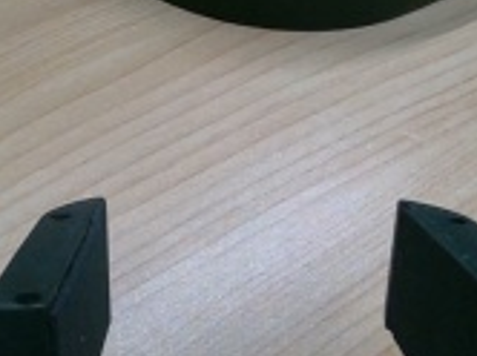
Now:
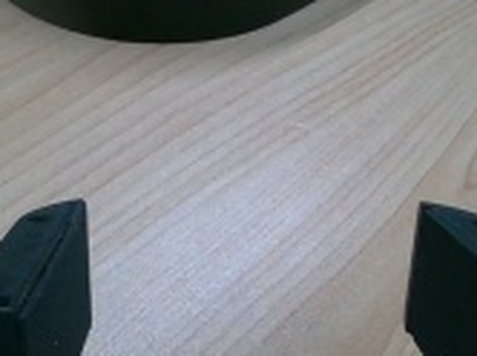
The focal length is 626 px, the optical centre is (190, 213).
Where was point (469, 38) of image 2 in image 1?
out of view
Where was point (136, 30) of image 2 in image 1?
[243, 11]
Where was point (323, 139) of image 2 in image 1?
[438, 154]
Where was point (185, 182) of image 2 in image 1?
[280, 184]
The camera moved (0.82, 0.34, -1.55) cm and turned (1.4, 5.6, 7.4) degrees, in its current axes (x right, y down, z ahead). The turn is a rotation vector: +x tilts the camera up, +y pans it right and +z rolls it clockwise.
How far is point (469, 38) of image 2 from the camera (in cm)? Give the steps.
Same point in image 1: out of view, so can't triangulate
Estimated depth ≈ 23.8 cm
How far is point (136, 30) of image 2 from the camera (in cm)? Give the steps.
Same point in image 1: (243, 11)
Lens distortion: small
Without the rotation = (243, 11) rotated by (-1.4, -5.6, -7.4) degrees = (156, 27)
Disparity in x = 156 - 136 = 20 px
Pixels from centre = 156 - 190 = -34 px
Depth = (focal length × move right - pixels from centre × move ahead) / disparity = (626 × 0.82 - (-34) × (-1.55)) / 20 = (513.32 - 52.7) / 20 = 460.62 / 20 = 23.0 cm
